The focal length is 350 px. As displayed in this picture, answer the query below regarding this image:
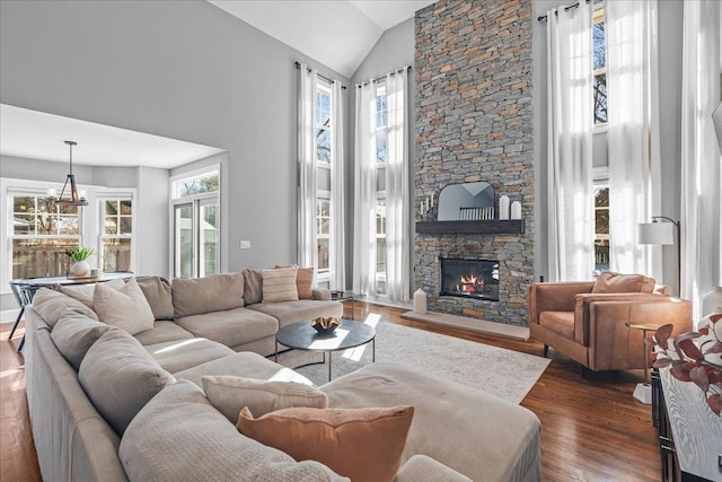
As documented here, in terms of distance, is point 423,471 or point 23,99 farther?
point 23,99

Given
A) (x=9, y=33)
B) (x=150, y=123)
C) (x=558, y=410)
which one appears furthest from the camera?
(x=150, y=123)

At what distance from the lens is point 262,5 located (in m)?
4.99

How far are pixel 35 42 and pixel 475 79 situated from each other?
509 cm

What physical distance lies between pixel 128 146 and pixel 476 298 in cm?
520

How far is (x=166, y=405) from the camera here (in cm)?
92

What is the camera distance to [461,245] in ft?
16.9

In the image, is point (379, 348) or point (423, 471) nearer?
point (423, 471)

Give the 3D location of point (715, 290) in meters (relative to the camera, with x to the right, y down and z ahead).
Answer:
(2.72, 0.38, 2.68)

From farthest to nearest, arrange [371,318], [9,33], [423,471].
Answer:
[371,318]
[9,33]
[423,471]

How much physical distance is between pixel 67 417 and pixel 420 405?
1251 millimetres

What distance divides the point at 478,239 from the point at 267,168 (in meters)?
3.37

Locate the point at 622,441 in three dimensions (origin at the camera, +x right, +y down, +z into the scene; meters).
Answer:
(1.56, 1.20, 2.09)

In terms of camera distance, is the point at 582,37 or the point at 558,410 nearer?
the point at 558,410

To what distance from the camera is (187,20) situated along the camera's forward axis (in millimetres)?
4496

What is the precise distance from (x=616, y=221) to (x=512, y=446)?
371 centimetres

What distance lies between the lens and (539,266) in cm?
457

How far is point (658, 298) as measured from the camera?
113 inches

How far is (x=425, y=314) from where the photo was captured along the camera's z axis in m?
5.27

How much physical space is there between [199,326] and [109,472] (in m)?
2.35

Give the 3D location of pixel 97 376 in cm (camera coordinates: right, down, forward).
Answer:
(-87, 44, 115)

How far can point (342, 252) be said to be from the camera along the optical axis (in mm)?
6539

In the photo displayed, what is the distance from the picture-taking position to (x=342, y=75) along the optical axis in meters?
6.67
